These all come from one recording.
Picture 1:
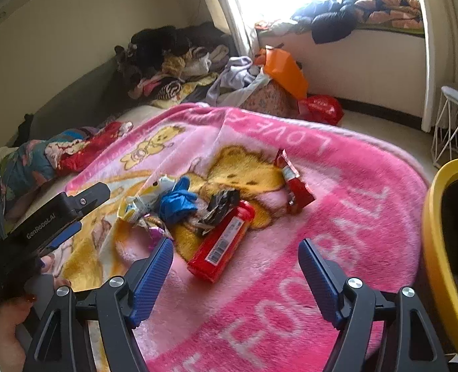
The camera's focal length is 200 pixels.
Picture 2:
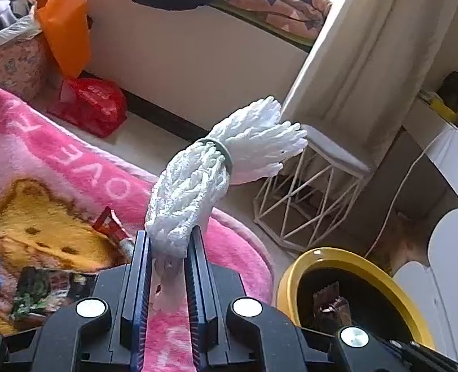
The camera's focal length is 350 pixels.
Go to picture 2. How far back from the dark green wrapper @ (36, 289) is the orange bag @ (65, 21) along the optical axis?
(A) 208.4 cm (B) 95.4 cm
(B) 95.4 cm
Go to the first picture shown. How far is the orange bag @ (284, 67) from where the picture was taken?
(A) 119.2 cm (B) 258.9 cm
(A) 119.2 cm
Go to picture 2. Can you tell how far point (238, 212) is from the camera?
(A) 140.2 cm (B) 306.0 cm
(A) 140.2 cm
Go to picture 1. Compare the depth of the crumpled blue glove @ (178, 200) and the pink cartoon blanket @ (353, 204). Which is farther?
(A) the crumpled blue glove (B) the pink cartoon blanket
(A) the crumpled blue glove
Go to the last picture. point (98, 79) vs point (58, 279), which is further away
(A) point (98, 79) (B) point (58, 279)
(A) point (98, 79)
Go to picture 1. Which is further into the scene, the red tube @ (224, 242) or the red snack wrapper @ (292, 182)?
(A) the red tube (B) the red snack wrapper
(B) the red snack wrapper
